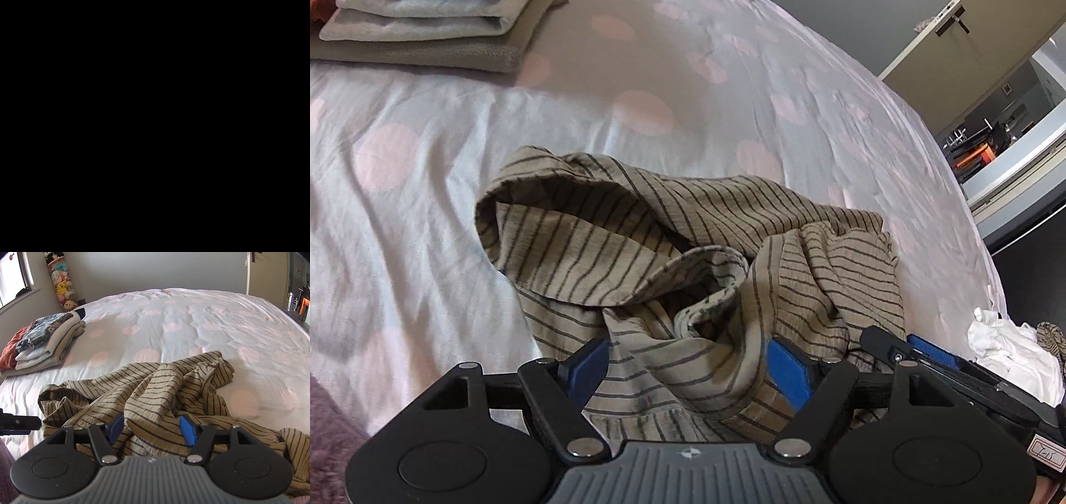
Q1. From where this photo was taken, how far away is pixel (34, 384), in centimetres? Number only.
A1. 39.9

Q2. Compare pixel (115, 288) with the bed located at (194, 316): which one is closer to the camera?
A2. bed located at (194, 316)

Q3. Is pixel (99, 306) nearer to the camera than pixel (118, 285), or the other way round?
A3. pixel (99, 306)

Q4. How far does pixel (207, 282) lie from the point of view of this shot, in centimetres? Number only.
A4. 139.8

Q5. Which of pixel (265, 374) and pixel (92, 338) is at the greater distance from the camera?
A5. pixel (92, 338)

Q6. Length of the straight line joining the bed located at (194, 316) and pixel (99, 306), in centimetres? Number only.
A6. 69.1

